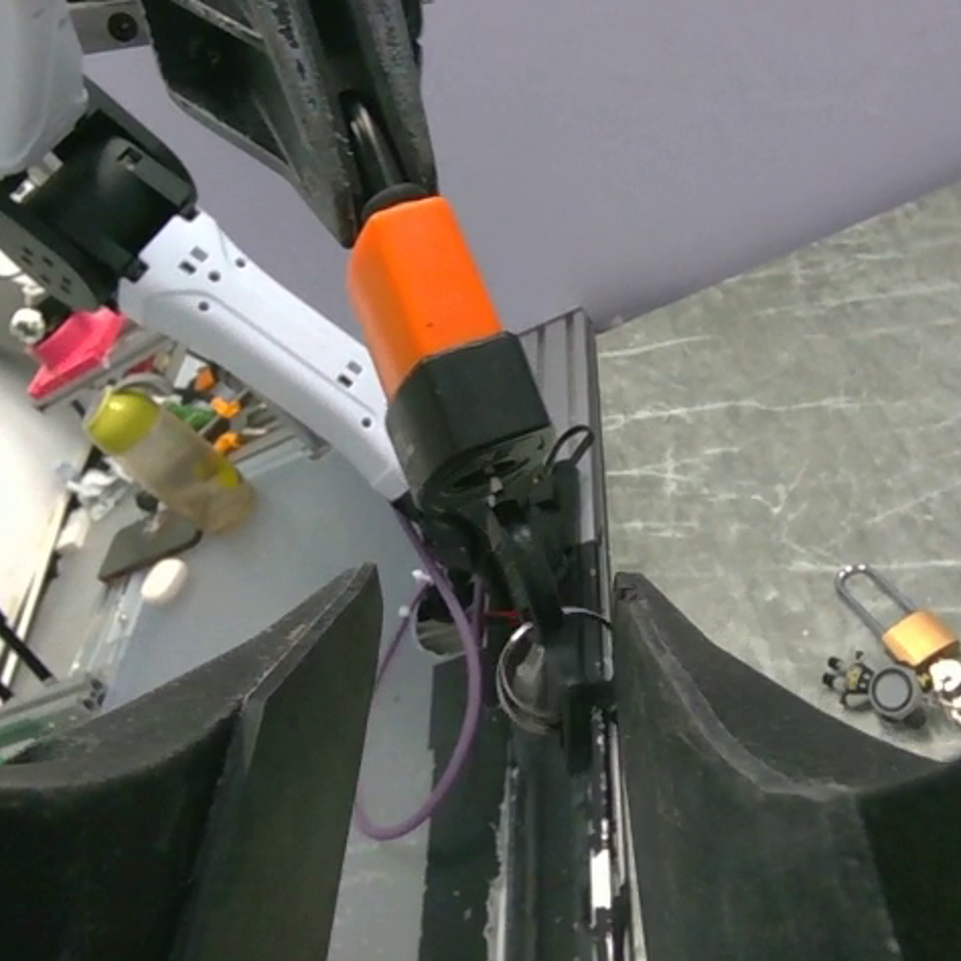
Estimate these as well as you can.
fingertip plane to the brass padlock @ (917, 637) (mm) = 150
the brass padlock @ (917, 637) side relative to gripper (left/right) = right
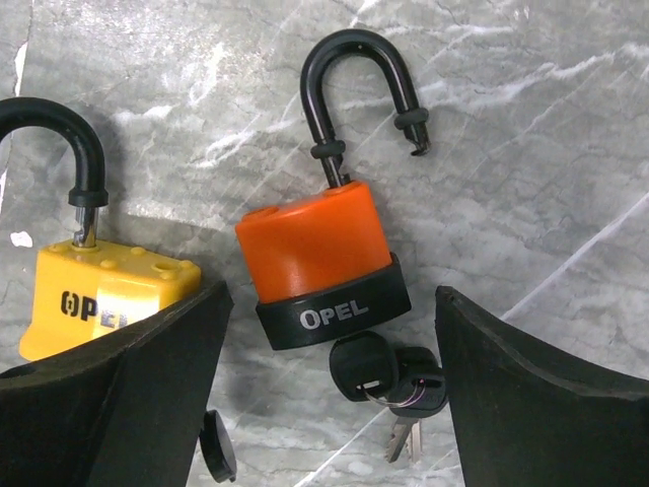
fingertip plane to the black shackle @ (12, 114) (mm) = 19
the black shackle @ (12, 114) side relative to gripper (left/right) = left
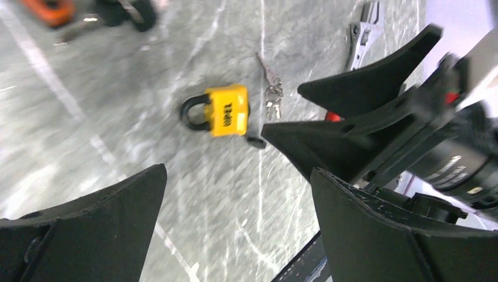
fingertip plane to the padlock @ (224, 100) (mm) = 95
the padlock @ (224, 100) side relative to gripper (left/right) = left
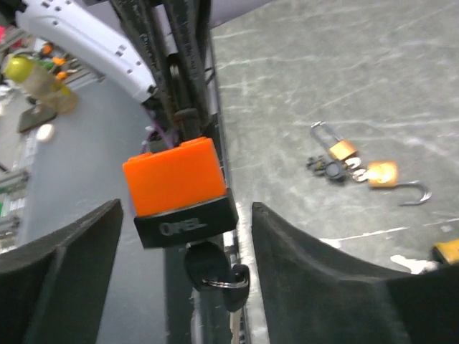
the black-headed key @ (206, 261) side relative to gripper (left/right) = right
